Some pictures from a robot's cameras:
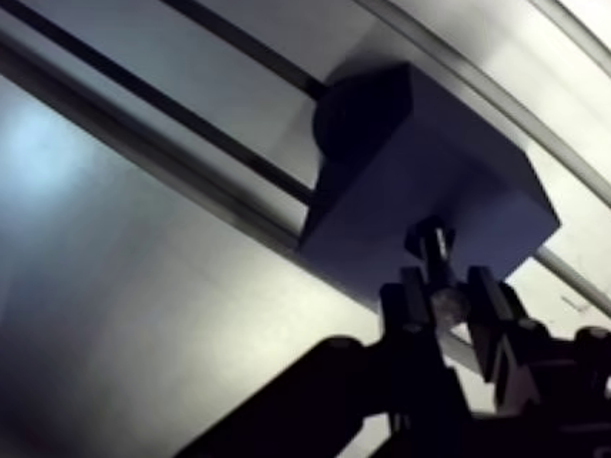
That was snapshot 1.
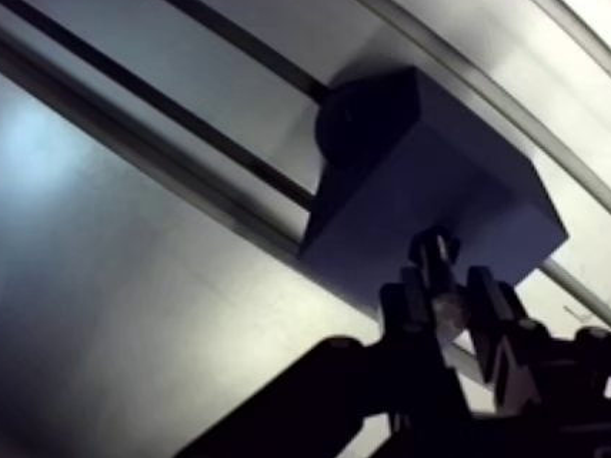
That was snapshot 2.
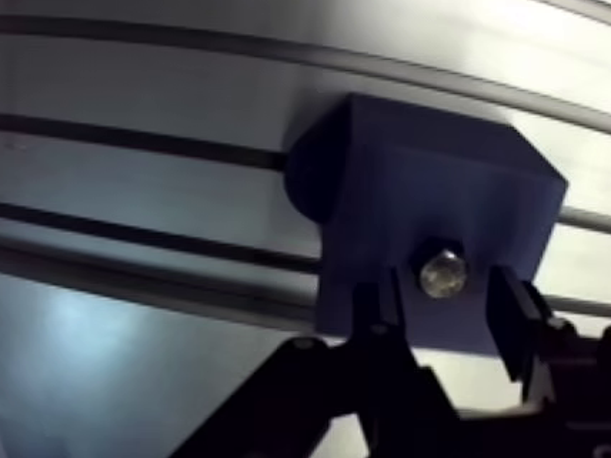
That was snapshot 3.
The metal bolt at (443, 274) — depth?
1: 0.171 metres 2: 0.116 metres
1: 0.171 metres
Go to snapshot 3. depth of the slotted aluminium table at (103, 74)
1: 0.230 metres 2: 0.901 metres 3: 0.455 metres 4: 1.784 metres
1: 0.230 metres
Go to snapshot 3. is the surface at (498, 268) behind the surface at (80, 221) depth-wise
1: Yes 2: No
2: No
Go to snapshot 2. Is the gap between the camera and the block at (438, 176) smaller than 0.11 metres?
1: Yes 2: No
2: No
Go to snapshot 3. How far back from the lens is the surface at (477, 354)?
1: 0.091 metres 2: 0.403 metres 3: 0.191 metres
3: 0.191 metres
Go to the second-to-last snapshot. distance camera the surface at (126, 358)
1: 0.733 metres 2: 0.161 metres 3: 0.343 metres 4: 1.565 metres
3: 0.343 metres
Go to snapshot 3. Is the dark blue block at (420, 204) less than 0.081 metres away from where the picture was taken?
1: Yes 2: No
2: No
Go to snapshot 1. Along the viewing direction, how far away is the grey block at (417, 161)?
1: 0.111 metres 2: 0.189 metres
2: 0.189 metres
